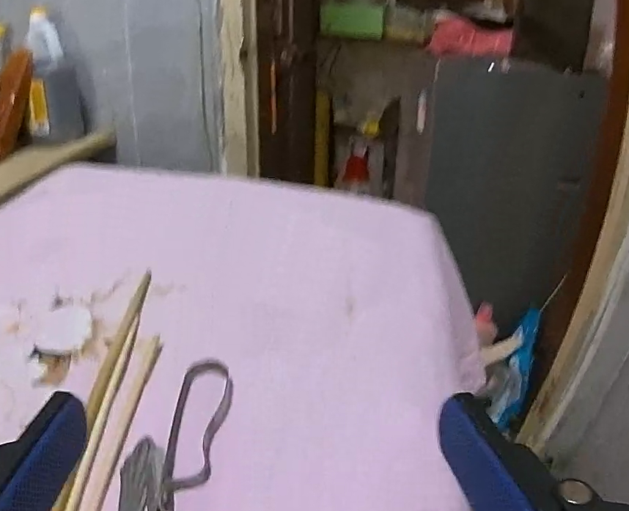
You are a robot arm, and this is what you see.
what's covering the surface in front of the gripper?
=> a pink cloth
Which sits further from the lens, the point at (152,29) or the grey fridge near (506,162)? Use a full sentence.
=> Of the grey fridge near (506,162) and the point at (152,29), the more distant from the viewpoint is the grey fridge near (506,162).
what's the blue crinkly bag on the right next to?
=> the wooden door frame
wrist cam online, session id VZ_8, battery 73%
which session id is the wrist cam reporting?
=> VZ_8
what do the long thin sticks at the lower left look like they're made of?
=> They look like they're made of wood or bamboo.
